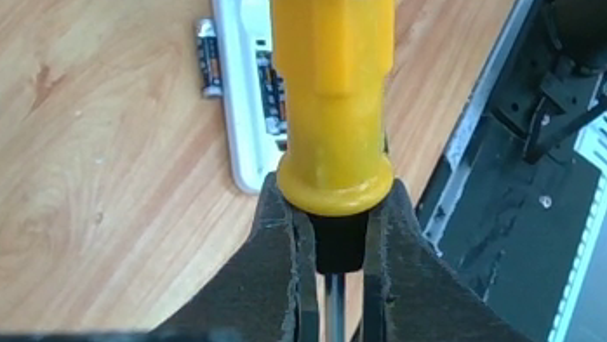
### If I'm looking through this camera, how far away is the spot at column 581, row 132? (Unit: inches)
It's roughly 20.1 in from the lens.

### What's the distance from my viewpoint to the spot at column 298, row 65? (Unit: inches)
About 4.1 in.

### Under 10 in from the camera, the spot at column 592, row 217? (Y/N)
N

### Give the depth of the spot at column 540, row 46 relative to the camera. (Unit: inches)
19.9 in.

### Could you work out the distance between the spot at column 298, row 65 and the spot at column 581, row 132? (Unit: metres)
Approximately 0.452 m.

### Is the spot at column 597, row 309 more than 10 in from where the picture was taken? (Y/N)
Y

